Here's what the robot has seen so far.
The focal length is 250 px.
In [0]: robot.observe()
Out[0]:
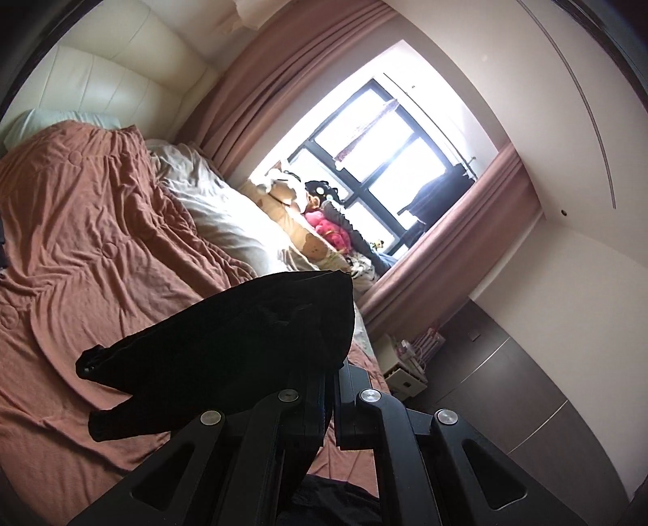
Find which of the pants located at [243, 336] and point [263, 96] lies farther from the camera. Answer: Point [263, 96]
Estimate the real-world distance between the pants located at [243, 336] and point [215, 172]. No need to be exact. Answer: Approx. 1.4 m
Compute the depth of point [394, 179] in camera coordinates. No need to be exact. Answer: Approx. 2.2 m
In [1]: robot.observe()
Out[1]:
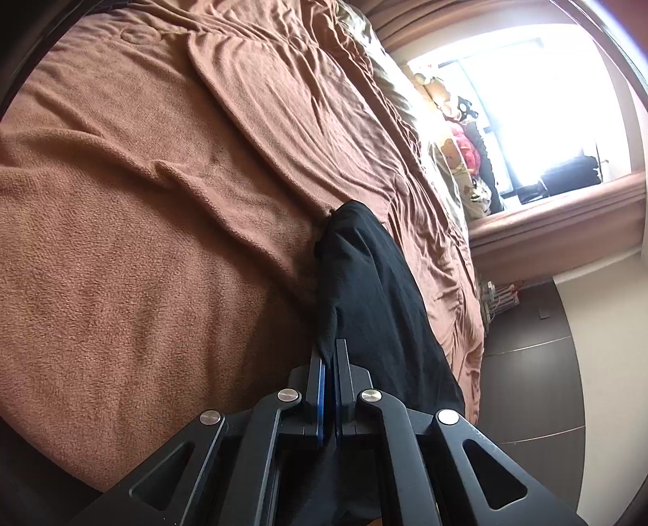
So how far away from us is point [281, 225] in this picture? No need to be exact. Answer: Approx. 0.2 m
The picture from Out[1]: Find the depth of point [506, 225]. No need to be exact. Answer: Approx. 1.3 m
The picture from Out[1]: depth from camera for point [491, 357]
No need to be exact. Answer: Approx. 1.5 m
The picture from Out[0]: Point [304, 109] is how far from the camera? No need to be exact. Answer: Approx. 1.3 m
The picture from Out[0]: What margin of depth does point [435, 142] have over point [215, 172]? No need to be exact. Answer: Approx. 0.8 m
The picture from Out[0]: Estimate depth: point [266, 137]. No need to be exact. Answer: Approx. 1.3 m
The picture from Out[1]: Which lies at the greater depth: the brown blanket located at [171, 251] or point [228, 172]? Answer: Point [228, 172]
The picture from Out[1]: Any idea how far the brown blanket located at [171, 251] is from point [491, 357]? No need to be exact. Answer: Approx. 2.0 m
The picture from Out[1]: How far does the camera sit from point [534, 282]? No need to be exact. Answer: Approx. 1.5 m
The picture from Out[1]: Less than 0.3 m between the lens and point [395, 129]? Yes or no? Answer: No
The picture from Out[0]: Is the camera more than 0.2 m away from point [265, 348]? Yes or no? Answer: No
